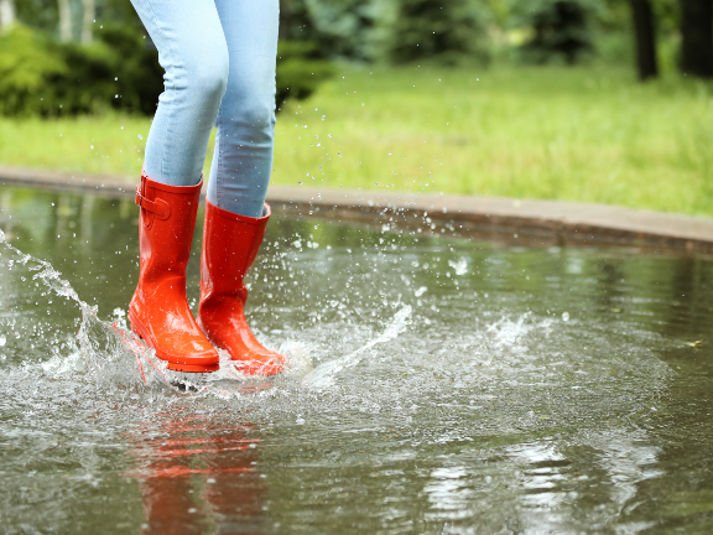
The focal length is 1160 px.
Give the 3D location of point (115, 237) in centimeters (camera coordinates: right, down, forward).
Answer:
(-131, -16, 632)

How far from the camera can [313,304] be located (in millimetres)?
4465

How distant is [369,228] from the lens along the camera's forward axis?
6.90 meters

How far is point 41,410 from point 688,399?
1633 mm

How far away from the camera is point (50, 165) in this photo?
405 inches

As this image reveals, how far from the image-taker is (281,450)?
2494 millimetres

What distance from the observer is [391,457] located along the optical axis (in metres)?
2.45

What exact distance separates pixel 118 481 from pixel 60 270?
118 inches

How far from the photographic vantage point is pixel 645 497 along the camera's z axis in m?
2.23

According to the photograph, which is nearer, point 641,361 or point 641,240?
point 641,361

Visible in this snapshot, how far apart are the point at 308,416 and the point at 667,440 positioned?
826 mm

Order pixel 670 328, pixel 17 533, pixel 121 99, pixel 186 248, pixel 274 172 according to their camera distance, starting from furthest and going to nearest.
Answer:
pixel 121 99
pixel 274 172
pixel 670 328
pixel 186 248
pixel 17 533

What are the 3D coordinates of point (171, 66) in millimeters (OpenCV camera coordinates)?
(-462, -503, 2905)

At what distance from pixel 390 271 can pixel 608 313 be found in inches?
51.2

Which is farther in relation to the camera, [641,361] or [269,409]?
[641,361]

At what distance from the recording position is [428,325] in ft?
13.2

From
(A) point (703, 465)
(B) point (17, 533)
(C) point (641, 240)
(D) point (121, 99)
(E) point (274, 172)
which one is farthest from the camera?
(D) point (121, 99)

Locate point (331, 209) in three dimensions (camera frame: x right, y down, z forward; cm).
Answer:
(-16, -37, 749)

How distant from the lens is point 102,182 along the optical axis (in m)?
8.82

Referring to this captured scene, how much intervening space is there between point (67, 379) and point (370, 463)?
42.9 inches

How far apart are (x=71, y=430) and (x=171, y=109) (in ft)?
2.82

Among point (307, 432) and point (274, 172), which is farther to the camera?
point (274, 172)

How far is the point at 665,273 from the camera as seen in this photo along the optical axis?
5.31 metres
